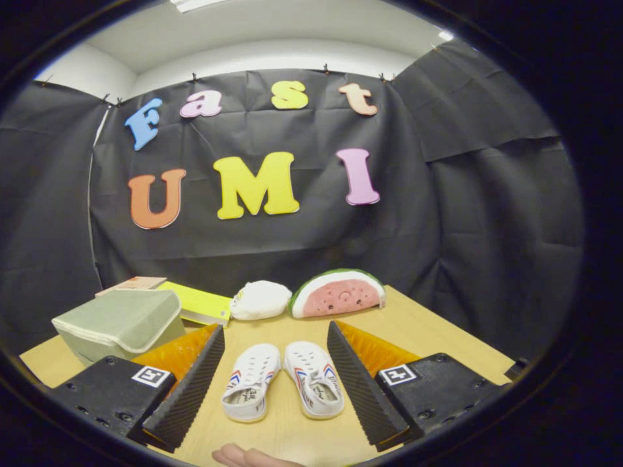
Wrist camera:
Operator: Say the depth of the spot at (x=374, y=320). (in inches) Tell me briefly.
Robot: Around 20.2 inches.
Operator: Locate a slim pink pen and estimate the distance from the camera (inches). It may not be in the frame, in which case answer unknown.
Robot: unknown
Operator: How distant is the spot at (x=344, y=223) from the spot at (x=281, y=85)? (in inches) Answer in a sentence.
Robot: They're about 34.8 inches apart.
